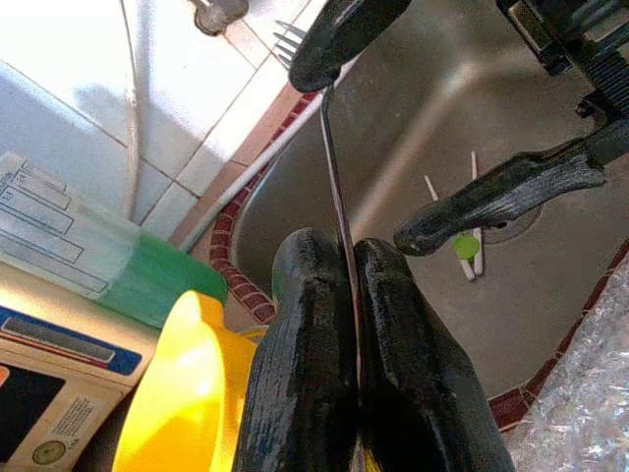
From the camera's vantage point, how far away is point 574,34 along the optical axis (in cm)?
12.1

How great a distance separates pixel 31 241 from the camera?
0.233 meters

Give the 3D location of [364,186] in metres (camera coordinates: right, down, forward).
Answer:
(0.054, -0.060, 0.476)

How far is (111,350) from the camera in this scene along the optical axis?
28.0cm

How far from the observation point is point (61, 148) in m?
0.384

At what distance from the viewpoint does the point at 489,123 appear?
0.449 metres

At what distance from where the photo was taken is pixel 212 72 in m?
0.441

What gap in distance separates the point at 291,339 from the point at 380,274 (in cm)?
2.4

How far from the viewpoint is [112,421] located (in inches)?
11.98

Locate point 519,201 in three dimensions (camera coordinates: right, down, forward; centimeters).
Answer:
(7.4, -1.3, 14.6)

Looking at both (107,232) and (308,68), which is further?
(107,232)

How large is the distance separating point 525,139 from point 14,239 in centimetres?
44.1

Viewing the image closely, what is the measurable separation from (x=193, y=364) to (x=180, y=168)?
0.300m

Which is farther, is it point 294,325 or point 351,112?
point 351,112

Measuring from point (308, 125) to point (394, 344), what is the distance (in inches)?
15.03

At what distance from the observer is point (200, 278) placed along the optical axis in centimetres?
30.8

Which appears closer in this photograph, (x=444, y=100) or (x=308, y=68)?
(x=308, y=68)
